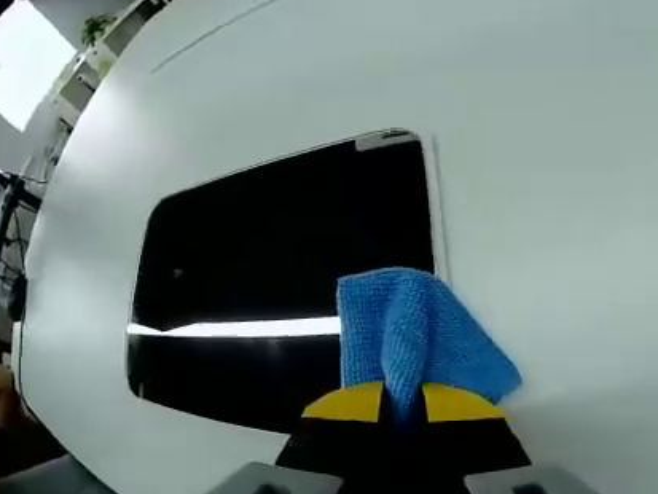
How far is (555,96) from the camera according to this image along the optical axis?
14.2 cm

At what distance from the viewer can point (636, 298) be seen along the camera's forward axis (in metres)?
0.10

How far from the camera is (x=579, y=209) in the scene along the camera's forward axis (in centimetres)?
12.0

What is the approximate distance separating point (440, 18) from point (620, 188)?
0.606ft

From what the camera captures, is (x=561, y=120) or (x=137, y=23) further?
(x=137, y=23)

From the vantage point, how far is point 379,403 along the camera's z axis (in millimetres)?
89

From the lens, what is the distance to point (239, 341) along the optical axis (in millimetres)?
168

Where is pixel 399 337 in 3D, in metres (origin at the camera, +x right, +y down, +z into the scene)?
(0.022, 0.029, 0.104)

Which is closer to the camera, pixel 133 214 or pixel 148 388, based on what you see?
pixel 148 388

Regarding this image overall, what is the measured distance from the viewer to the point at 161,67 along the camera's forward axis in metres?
0.41

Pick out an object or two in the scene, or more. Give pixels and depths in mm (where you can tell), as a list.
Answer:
- mirror [278,270]
- blue cleaning cloth [413,338]: 102 mm

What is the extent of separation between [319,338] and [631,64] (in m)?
0.25

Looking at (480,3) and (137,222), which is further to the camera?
(137,222)

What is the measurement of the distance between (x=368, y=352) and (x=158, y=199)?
9.05 inches

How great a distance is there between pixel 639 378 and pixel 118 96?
28.44 inches

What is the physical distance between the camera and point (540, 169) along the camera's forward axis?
0.13 metres

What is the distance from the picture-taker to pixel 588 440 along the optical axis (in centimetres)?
8.7

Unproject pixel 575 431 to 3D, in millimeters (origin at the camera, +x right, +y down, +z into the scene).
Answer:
(94, 76, 92)
